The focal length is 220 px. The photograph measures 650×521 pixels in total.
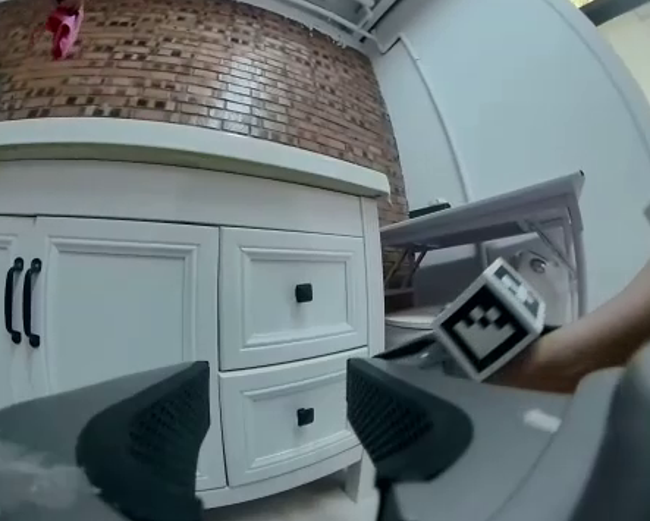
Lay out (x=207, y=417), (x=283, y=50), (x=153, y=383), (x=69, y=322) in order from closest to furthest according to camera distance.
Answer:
(x=153, y=383)
(x=207, y=417)
(x=69, y=322)
(x=283, y=50)

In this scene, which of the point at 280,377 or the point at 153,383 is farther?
the point at 280,377

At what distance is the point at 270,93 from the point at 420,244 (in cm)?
94.6

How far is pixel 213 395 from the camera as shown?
0.278 metres

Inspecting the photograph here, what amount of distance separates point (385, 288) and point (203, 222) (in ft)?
2.700

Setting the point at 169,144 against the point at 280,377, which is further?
the point at 280,377

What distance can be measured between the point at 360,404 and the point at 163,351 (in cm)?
29.5

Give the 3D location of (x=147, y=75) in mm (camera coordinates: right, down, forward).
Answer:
(-706, -797, 555)

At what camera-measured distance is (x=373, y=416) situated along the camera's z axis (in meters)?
0.078

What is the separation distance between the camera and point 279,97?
0.894 metres

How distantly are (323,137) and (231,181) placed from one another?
84.1cm

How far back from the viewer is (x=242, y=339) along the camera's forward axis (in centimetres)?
31.5

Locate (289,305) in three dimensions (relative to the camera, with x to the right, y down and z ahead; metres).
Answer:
(-0.057, 0.077, 0.366)

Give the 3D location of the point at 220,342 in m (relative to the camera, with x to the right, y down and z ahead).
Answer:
(-0.150, 0.126, 0.296)

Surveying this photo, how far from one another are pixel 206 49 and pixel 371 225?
1169mm

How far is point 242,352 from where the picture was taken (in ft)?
1.022

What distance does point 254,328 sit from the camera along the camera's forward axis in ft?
1.076

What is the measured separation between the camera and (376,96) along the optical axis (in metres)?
1.275

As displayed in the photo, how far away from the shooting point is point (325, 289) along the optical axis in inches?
16.08

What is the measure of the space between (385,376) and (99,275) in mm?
348

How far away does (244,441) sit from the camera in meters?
0.296

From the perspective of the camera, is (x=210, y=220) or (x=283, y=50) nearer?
(x=210, y=220)

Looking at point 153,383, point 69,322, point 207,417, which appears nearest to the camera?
point 153,383
